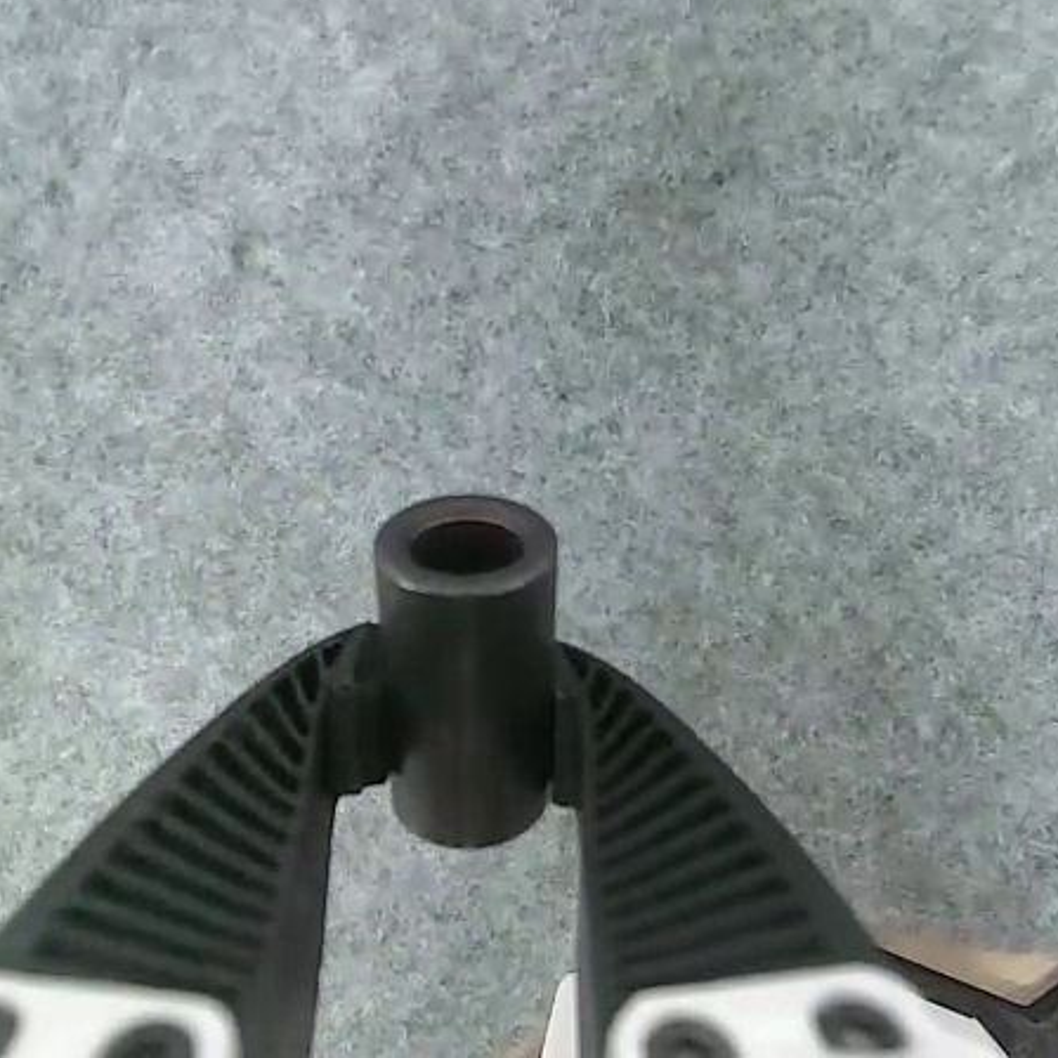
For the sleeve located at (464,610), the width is 2 cm.
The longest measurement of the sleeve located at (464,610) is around 4 cm.
